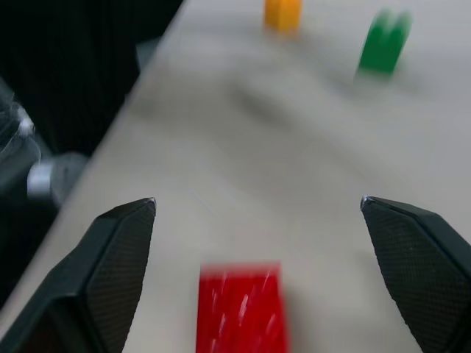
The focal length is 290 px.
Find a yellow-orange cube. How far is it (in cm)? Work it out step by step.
Pixel: (283, 14)
Edge pixels: (263, 17), (299, 17)
Apparent size = 299 - 263 = 36 px
Physical size ≈ 4.0 cm
Distance = focal length · physical size / apparent size = 290 · 4.0 / 36 = 32.2 cm
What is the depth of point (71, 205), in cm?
18.0
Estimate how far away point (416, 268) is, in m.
0.072
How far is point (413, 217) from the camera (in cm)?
7.6
